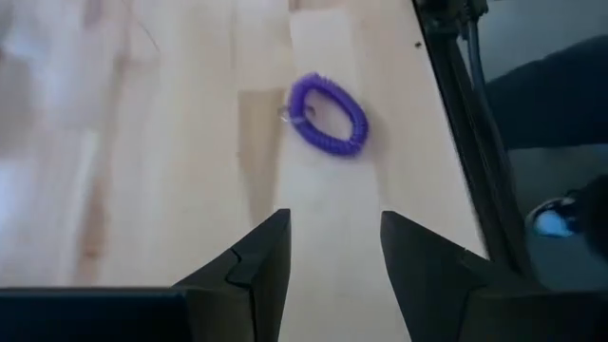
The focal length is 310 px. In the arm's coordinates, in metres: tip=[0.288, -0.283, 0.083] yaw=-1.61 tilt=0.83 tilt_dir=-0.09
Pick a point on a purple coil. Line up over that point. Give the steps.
Purple coil: pixel (336, 146)
Where the gripper would land: (318, 263)
Offset right in the image ≈ 0.010 m
Offset up in the image ≈ 0.064 m
Image right, in the arm's axes = (cos(yaw), sin(yaw)) = (cos(-1.61), sin(-1.61)) = (-0.039, -0.999)
Image up, in the arm's axes = (-sin(yaw), cos(yaw)) = (0.999, -0.039)
Move = offset right × image right + offset up × image up = 0.010 × (-0.039, -0.999) + 0.064 × (0.999, -0.039) = (0.064, -0.012) m
New position = tip + move = (0.288, -0.283) + (0.064, -0.012) = (0.352, -0.295) m
Distance to move = √(0.064² + (-0.012)²) = 0.065 m
Lined up before the move (within 0.02 m)? 0.065 ≥ 0.02, so no
